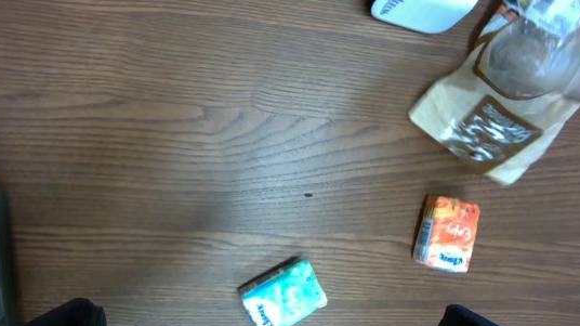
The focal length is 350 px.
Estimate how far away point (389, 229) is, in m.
0.389
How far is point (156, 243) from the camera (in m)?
0.345
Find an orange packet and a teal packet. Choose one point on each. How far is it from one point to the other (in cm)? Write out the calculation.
Orange packet: at (443, 250), depth ≈ 36.8 cm
Teal packet: at (284, 296), depth ≈ 34.1 cm
Difference across the image ≈ 17.3 cm
Depth difference = 36.8 - 34.1 = 2.7 cm
Total distance = √(difference across the image² + depth difference²) = √(17.3² + 2.7²) = 17.5 cm
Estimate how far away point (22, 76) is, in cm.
31.6
